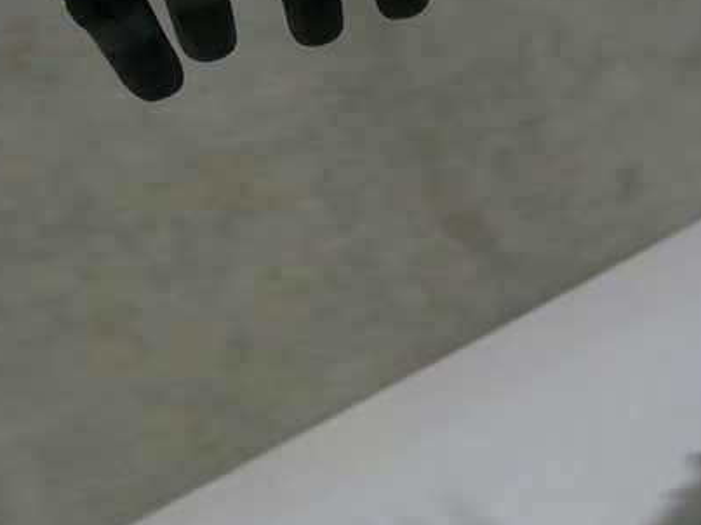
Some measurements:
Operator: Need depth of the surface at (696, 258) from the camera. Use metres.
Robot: 0.569
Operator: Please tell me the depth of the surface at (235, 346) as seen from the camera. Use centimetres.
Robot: 63.1
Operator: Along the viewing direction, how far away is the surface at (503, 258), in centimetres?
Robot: 66.0
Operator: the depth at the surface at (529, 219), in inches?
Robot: 26.1
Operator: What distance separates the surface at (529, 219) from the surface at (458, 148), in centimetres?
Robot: 10.0
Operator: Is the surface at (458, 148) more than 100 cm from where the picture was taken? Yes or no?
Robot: No
